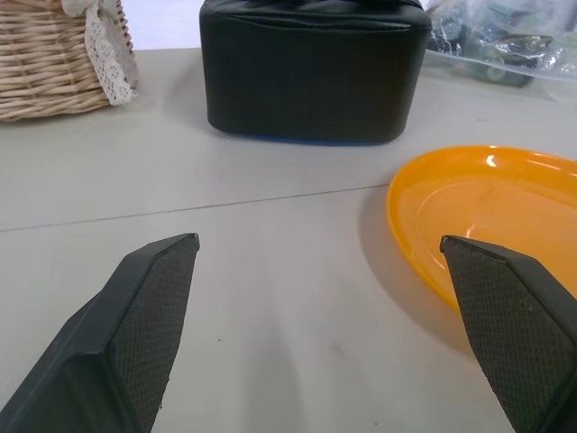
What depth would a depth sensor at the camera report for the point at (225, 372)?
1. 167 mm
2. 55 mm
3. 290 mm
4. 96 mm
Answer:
1
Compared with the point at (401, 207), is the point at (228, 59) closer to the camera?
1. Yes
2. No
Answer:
2
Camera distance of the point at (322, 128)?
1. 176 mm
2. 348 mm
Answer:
2
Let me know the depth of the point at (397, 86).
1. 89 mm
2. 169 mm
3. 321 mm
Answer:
3
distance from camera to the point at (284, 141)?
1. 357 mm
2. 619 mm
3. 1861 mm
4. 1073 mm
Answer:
1
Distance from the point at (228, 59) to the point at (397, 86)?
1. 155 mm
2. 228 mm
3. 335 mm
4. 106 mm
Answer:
1
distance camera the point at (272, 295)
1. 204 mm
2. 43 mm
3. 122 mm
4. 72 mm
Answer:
1
